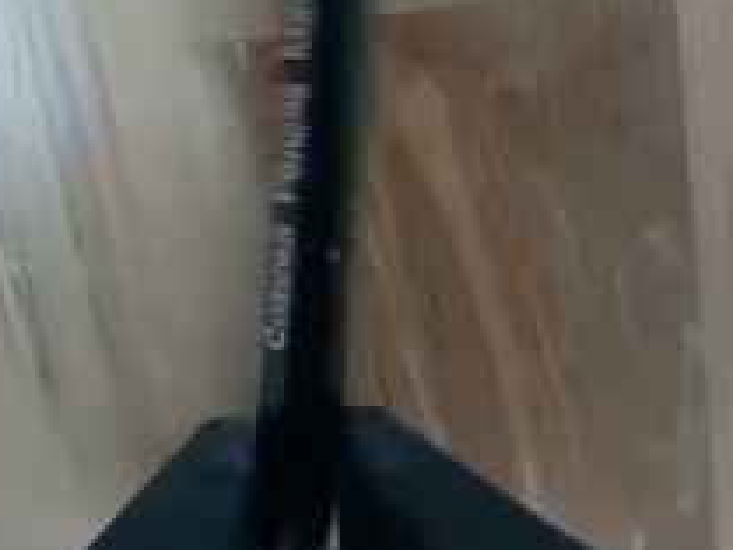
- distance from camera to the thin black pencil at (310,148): 0.101 m.
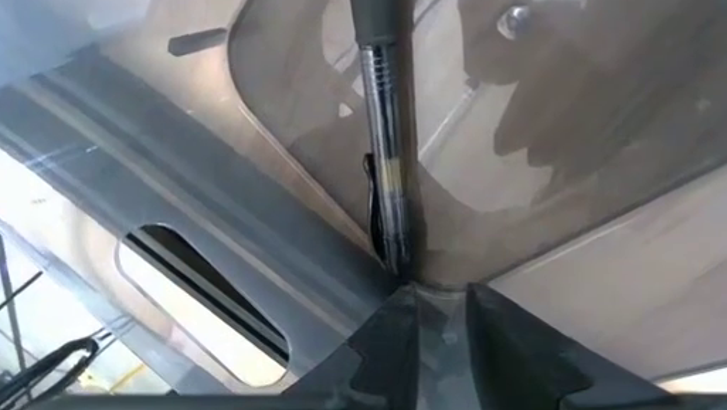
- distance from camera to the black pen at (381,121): 0.141 m.
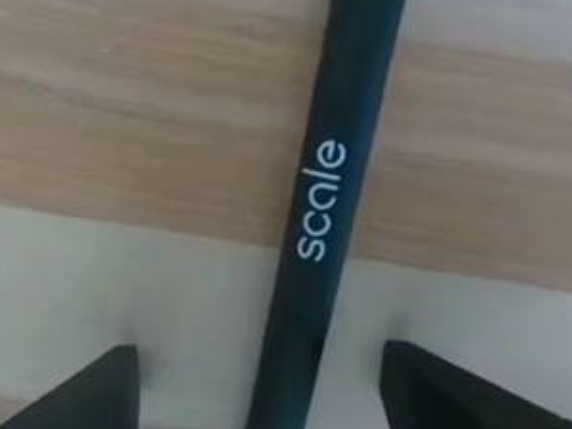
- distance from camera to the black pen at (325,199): 0.094 m.
